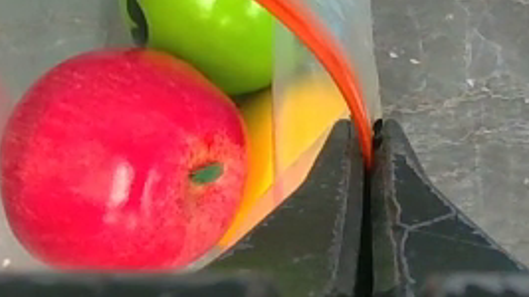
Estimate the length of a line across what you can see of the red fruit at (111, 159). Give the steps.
Real size ≈ 7.7 cm
Edges: (0, 159), (244, 159)
Size in pixels = 244 − 0 = 244 px
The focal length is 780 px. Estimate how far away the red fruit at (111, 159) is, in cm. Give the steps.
Distance = focal length × real size ÷ size in pixels = 780 × 7.7 ÷ 244 = 24.6 cm
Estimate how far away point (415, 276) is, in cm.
7.8
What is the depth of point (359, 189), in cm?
10.9
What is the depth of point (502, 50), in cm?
38.3
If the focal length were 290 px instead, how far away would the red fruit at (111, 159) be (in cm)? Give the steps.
Distance = focal length × real size ÷ size in pixels = 290 × 7.7 ÷ 244 = 9.2 cm
